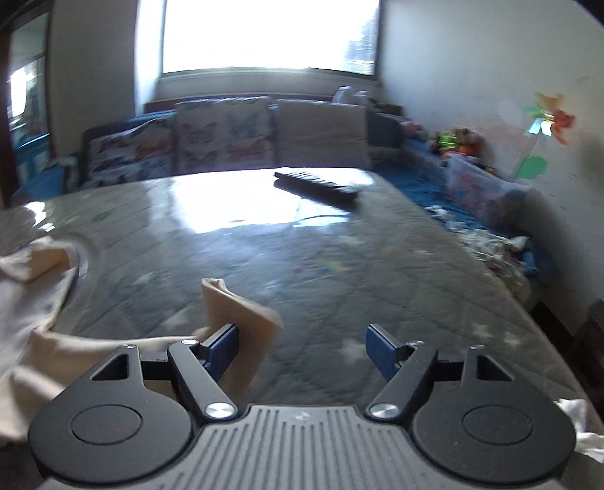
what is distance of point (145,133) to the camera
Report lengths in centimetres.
140.1 centimetres
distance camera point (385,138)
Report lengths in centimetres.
180.5 centimetres
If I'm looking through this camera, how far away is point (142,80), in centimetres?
149.3 centimetres
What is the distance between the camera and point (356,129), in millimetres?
1686 millimetres
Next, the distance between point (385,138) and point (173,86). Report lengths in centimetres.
185.3 centimetres
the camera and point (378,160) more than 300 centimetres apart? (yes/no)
No
